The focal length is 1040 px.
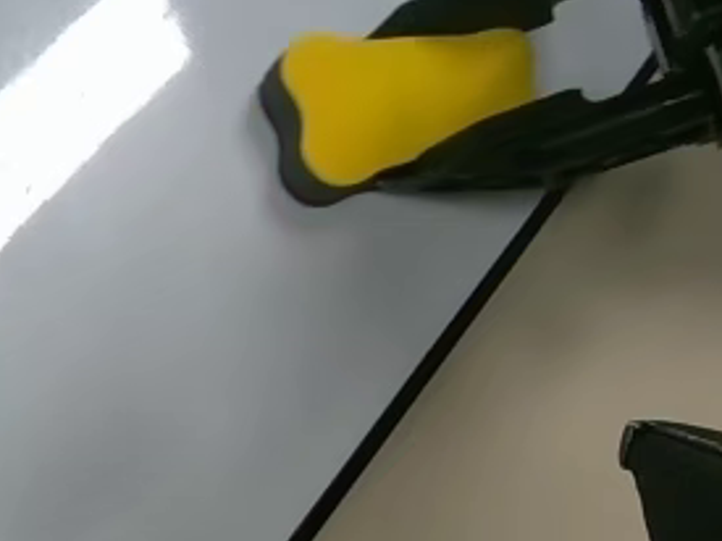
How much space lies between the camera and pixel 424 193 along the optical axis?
0.855 ft

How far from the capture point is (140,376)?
0.213m

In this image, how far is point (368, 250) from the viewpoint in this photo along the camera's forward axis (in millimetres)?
249

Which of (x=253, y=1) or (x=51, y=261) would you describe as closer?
(x=51, y=261)

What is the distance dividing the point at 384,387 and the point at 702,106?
0.092 m

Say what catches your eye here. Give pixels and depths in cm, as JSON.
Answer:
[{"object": "eraser", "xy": [395, 103], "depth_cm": 24.1}]

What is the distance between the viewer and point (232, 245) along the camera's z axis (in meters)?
0.231

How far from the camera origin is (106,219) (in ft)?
0.715

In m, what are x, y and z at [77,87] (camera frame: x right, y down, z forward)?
(-0.061, -0.040, 0.223)

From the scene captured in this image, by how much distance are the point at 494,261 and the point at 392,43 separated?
0.060 meters

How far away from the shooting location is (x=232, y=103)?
0.241 m

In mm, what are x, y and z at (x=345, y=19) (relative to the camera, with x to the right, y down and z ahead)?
(-5, -62, 265)

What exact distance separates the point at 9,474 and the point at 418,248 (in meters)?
0.112

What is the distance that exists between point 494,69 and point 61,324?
119 millimetres

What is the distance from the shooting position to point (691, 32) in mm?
241

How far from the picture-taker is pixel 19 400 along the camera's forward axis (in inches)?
7.82
